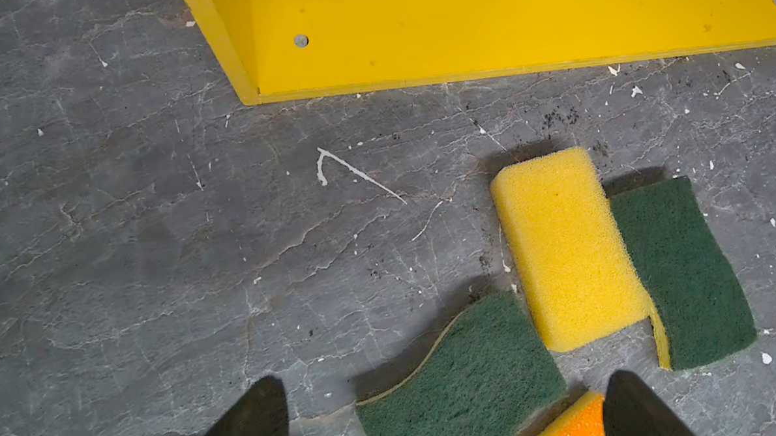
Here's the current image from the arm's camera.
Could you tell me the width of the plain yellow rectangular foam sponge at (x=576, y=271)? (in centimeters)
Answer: I'd say 7.3 cm.
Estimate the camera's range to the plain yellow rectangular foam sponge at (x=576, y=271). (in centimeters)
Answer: Looks like 27.8 cm.
